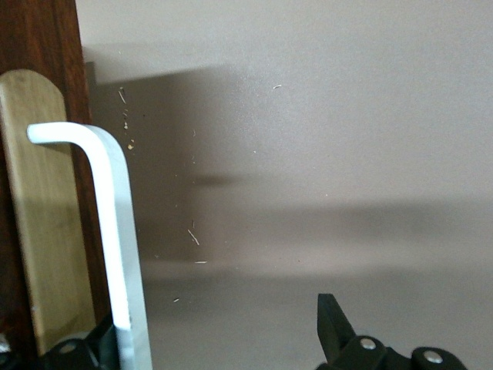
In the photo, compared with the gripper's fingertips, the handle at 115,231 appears higher.
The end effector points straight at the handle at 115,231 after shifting 3.8cm to the left and 5.1cm up.
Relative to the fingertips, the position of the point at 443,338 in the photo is lower.
